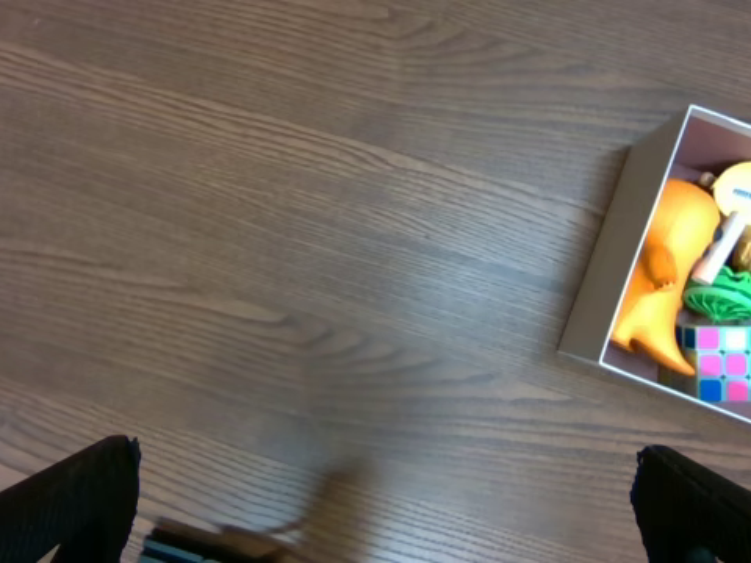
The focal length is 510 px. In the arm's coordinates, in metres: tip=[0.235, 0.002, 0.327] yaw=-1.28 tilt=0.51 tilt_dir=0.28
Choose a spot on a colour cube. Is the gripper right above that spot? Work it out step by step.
Colour cube: pixel (726, 351)
Spot straight below the gripper: (386, 344)
Error right in the picture ≈ 0.249 m
Error up in the picture ≈ 0.001 m
Picture right, in the arm's axes = (cos(yaw), sin(yaw)) = (cos(-1.28), sin(-1.28)) = (0.287, -0.958)
Picture up, in the arm's axes = (-sin(yaw), cos(yaw)) = (0.958, 0.287)
Move = error right × picture right + error up × picture up = 0.249 × (0.287, -0.958) + 0.001 × (0.958, 0.287) = (0.072, -0.238) m
New position = tip + move = (0.235, 0.002) + (0.072, -0.238) = (0.307, -0.236) m
Length of the move = √(0.072² + (-0.238)²) = 0.249 m
Lined up (within 0.02 m)? 0.249 ≥ 0.02, so no
